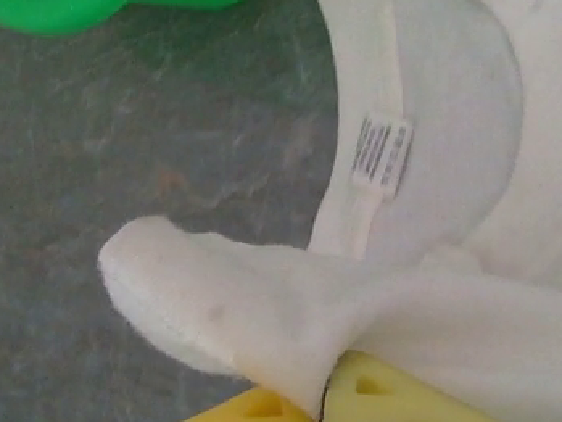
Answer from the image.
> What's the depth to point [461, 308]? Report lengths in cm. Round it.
11 cm.
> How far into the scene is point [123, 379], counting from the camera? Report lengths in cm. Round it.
32 cm.
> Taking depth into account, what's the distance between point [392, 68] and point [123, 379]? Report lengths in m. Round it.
0.20 m.
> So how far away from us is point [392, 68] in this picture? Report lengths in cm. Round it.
24 cm.
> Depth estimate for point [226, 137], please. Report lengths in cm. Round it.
29 cm.
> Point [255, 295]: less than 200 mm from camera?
Yes.
